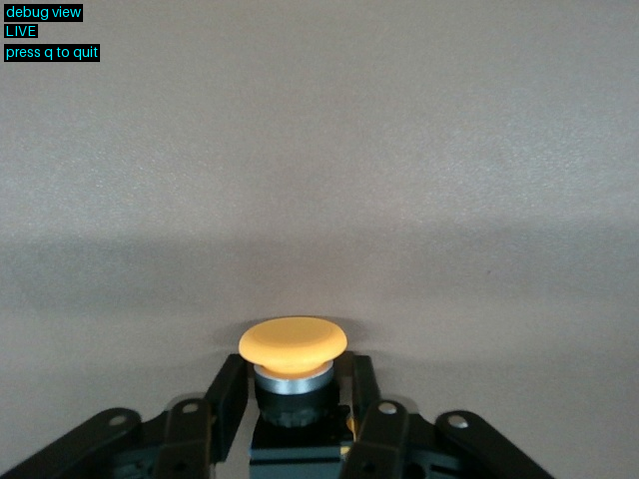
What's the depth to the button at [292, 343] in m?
0.133 metres
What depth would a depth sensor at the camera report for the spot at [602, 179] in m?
0.150 metres
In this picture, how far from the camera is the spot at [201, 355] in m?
0.157 metres
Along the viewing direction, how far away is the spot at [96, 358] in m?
0.158 metres
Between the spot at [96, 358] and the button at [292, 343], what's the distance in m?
0.087 metres
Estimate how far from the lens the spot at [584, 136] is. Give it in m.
0.149 metres
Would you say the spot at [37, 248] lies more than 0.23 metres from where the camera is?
no
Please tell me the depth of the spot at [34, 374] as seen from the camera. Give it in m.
0.158 metres
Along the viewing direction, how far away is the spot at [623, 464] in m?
0.158 metres
